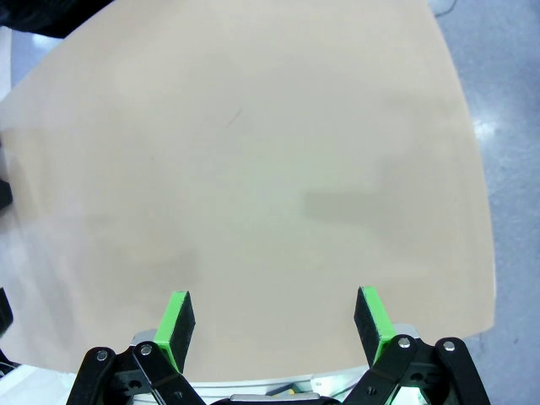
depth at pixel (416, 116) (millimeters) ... 293
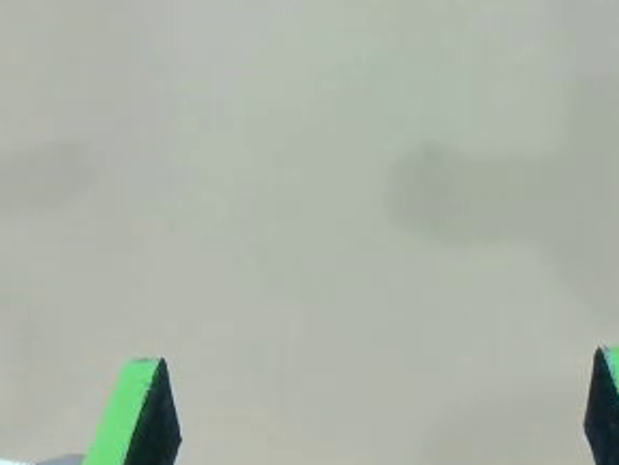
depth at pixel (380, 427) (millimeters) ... 381
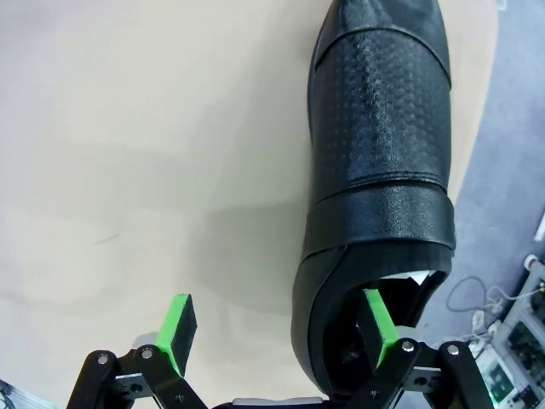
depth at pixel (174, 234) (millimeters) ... 210
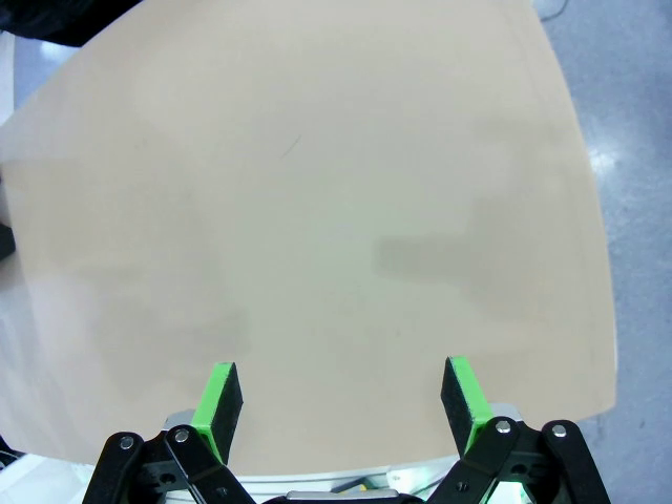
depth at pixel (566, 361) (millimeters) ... 315
